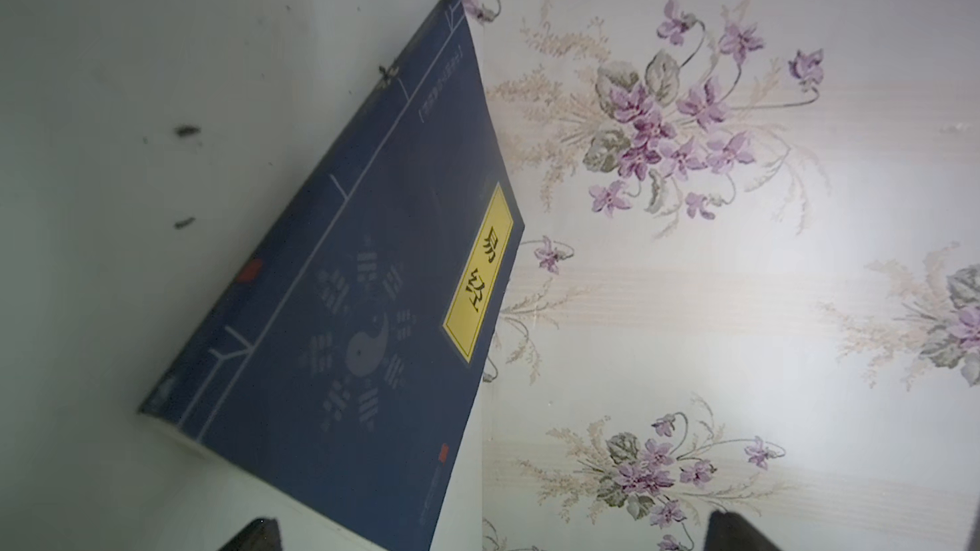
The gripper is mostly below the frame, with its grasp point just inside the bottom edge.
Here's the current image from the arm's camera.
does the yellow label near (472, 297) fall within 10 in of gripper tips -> Yes.
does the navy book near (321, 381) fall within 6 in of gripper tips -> Yes.
